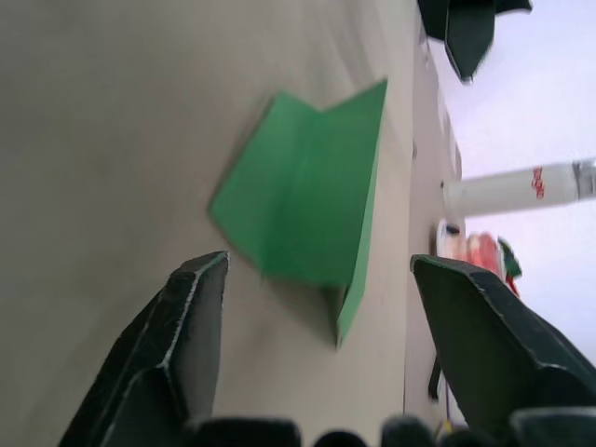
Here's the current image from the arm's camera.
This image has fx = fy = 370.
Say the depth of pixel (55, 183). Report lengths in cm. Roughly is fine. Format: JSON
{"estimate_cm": 7}
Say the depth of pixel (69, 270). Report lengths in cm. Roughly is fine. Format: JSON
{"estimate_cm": 7}
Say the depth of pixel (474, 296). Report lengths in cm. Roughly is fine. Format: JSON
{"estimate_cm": 7}
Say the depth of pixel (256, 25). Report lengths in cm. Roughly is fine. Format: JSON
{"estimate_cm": 15}
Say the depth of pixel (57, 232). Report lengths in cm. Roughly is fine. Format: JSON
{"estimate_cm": 7}
